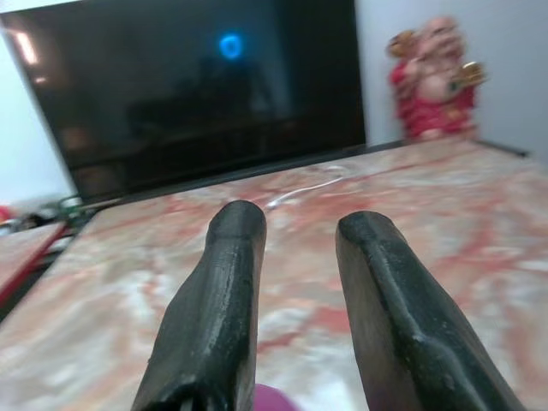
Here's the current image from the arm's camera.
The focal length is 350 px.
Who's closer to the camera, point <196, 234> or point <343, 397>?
Point <343, 397>, it seems.

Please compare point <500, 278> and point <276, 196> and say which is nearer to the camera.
Going with point <500, 278>.

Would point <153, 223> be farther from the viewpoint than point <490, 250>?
Yes.

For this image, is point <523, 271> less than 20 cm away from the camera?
No.

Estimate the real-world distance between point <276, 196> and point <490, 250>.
Around 38.9 cm, point to point.

